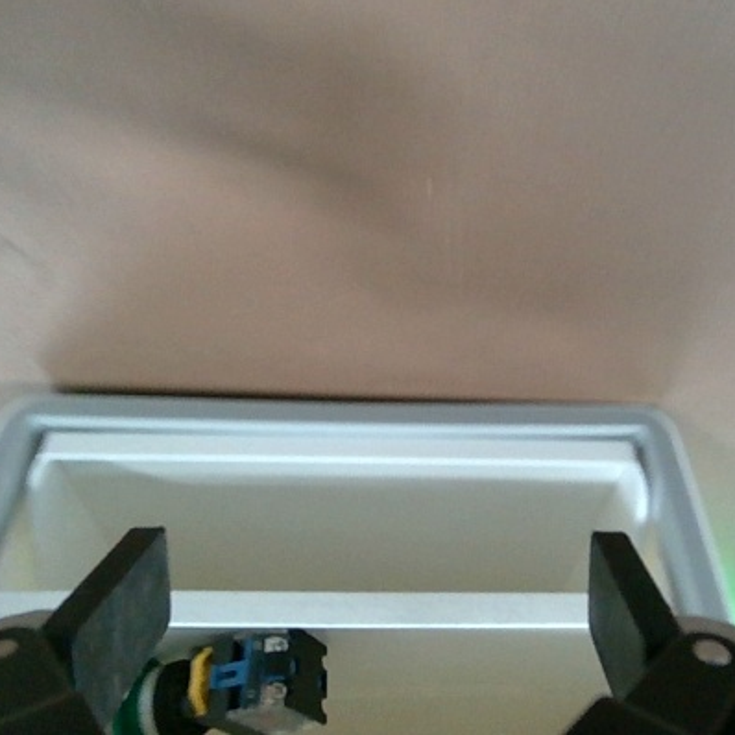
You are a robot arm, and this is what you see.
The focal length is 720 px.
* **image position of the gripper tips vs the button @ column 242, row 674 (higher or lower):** higher
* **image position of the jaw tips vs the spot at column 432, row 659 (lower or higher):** higher
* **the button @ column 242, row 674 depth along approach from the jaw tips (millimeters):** 84
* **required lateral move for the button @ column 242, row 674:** left
